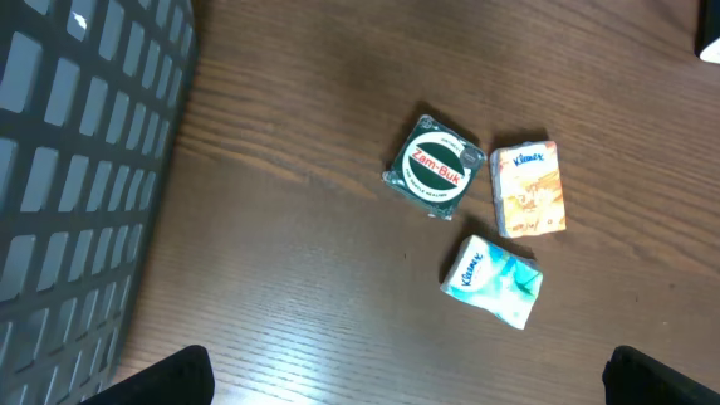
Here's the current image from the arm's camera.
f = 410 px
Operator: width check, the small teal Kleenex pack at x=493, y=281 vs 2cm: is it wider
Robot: yes
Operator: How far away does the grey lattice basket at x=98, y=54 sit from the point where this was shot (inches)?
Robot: 7.0in
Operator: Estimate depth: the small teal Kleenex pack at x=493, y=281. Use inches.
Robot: 12.7in
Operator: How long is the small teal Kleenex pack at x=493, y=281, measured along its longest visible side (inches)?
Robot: 2.9in
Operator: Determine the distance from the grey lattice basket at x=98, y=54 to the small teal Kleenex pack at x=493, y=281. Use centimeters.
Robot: 27.7cm
